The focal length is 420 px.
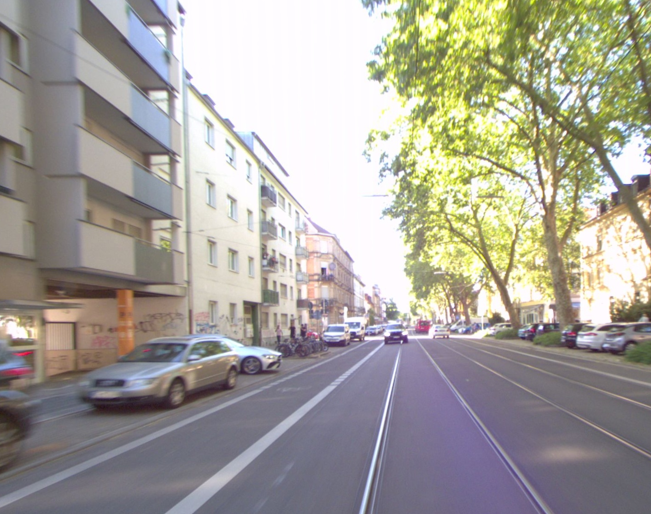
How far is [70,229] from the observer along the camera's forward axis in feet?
47.6

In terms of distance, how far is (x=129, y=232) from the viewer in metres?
19.2

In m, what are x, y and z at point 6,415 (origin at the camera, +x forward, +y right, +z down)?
(5.51, -3.68, 1.92)

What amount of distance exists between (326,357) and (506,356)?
34.0ft

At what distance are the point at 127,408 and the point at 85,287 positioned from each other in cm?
964

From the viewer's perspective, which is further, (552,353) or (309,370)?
(552,353)

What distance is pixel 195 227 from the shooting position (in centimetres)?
2410

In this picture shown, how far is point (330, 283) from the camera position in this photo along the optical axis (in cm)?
6407

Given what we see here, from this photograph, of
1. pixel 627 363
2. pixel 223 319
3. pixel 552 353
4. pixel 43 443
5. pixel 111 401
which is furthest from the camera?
pixel 223 319

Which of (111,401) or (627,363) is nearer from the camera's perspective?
(111,401)

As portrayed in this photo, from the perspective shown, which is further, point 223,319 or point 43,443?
point 223,319

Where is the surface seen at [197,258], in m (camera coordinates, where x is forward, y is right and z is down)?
(23.91, -6.37, 0.27)

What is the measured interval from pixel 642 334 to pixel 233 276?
22859 millimetres

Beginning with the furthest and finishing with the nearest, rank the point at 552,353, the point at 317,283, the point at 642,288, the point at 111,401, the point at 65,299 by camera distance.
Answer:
the point at 317,283
the point at 642,288
the point at 65,299
the point at 552,353
the point at 111,401

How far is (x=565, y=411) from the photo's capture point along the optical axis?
6.62 m

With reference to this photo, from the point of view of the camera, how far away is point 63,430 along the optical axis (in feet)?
27.1

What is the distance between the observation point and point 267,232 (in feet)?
119

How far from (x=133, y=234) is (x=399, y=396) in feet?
47.8

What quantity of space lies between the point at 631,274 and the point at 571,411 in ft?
122

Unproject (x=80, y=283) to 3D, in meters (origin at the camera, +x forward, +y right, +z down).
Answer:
(16.17, -8.07, 1.06)

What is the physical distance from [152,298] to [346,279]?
183 feet

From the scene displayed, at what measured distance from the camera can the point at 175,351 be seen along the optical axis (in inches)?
403

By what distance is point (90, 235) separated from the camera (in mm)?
14632
